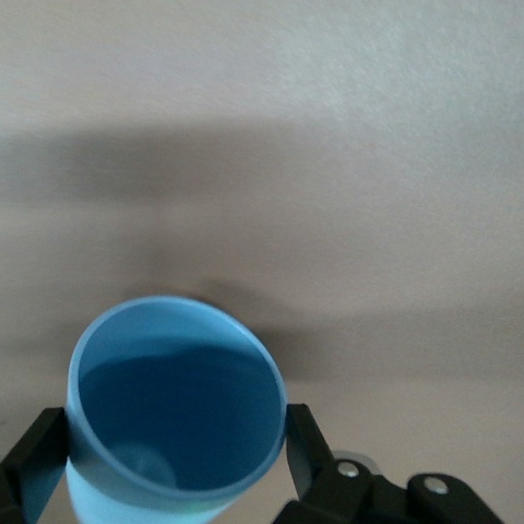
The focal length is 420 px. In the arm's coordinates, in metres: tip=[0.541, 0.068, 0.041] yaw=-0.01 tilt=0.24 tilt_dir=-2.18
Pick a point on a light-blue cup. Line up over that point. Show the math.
Light-blue cup: pixel (176, 403)
Going straight down, the gripper lands at: (176, 417)
Error right in the image ≈ -0.007 m
Error up in the image ≈ -0.016 m (as if seen from straight overhead; perspective puts the point's pixel above the landing spot)
Image right, in the arm's axes = (cos(yaw), sin(yaw)) = (cos(-0.01), sin(-0.01)) = (1.000, -0.010)
Image up, in the arm's axes = (-sin(yaw), cos(yaw)) = (0.010, 1.000)
Move = error right × image right + error up × image up = -0.007 × (1.000, -0.010) + (-0.016) × (0.010, 1.000) = (-0.007, -0.016) m
Target = tip + move = (0.541, 0.068) + (-0.007, -0.016) = (0.534, 0.052) m
Length of the move = √((-0.007)² + (-0.016)²) = 0.017 m
Lined up before the move (within 0.02 m)? 0.017 < 0.02, so yes
